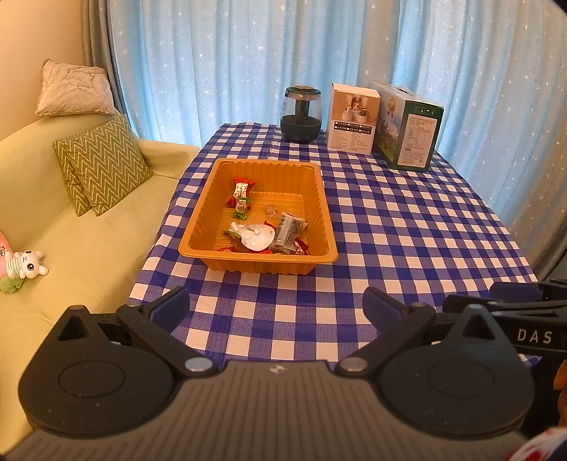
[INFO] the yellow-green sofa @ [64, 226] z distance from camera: 91.3 centimeters
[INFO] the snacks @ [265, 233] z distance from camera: 39.5 centimeters
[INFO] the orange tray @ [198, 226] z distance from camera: 39.1 centimeters
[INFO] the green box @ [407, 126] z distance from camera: 59.6 centimeters
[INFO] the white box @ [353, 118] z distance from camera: 68.3 centimeters
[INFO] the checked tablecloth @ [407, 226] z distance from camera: 49.8 centimeters
